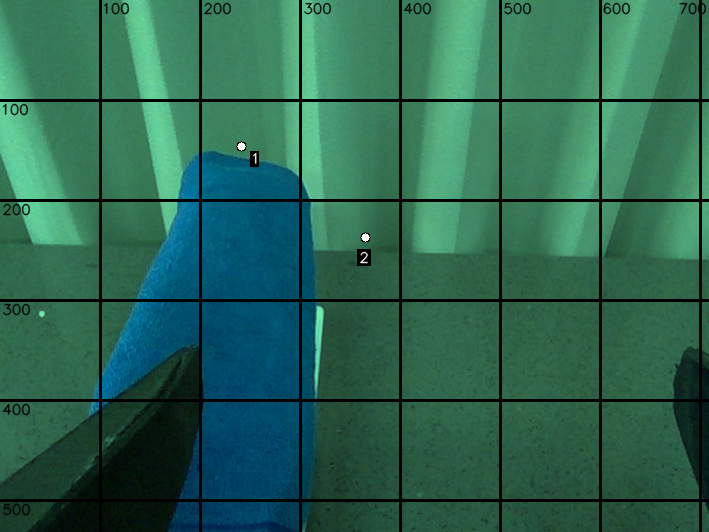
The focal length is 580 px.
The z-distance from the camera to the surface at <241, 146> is 650 millimetres.
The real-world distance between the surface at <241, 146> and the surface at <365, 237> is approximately 177 millimetres.
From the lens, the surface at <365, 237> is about 695 millimetres away.
